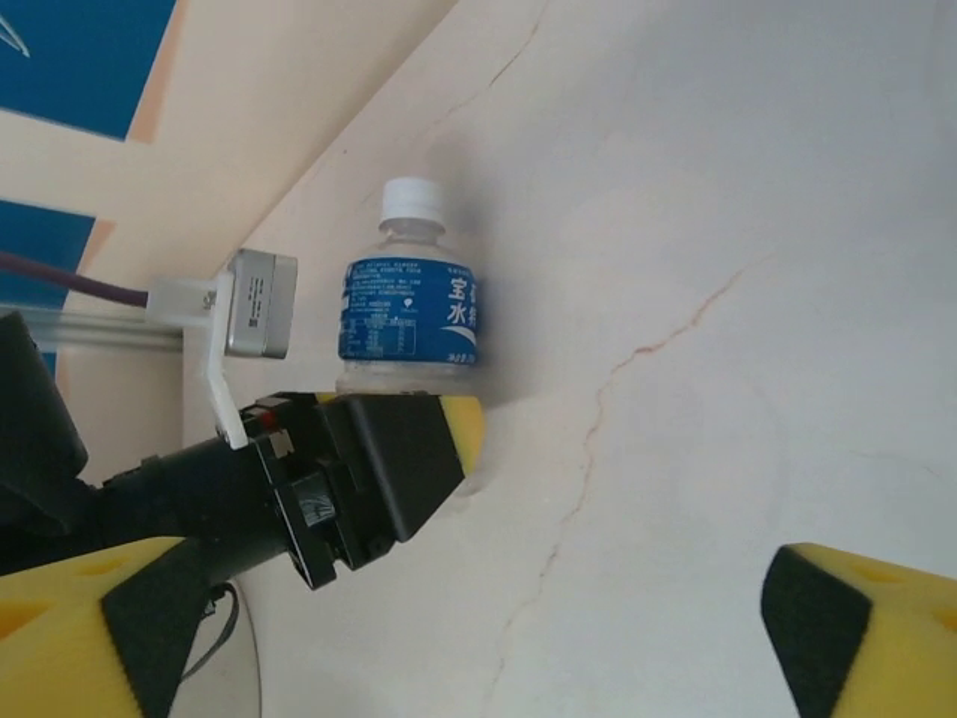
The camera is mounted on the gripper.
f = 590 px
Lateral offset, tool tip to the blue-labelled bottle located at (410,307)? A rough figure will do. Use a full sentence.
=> I need to move sideways to line up with the blue-labelled bottle located at (410,307), and the move is 0.03 m to the left.
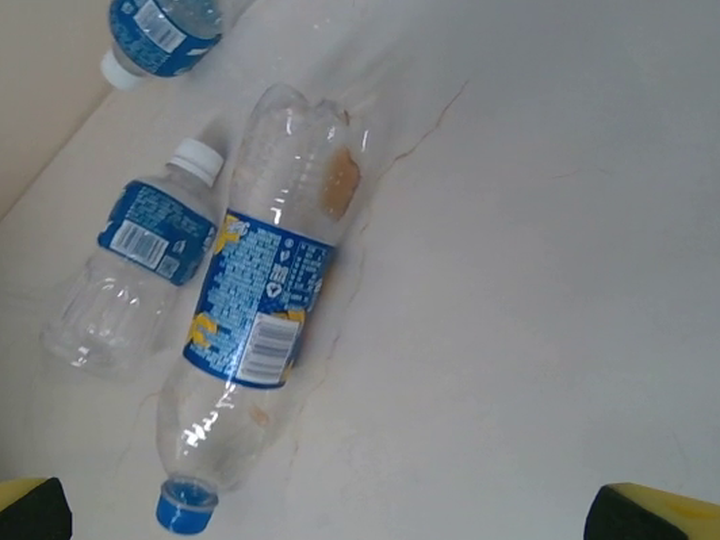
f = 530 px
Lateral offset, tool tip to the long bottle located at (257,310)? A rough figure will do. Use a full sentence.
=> I need to move sideways to line up with the long bottle located at (257,310), and the move is 0.03 m to the left.
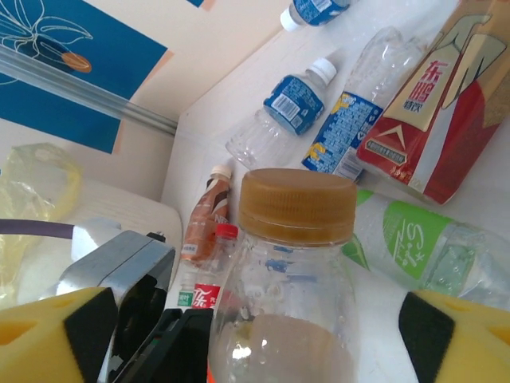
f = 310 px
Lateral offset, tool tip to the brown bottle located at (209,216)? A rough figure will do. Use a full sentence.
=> I need to move sideways to line up with the brown bottle located at (209,216), and the move is 0.07 m to the left.
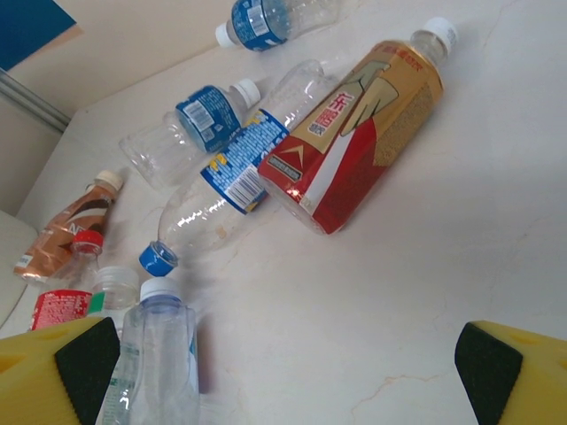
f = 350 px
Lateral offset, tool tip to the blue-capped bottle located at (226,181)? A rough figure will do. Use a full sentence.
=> I need to move sideways to line up with the blue-capped bottle located at (226,181), and the move is 0.05 m to the left.
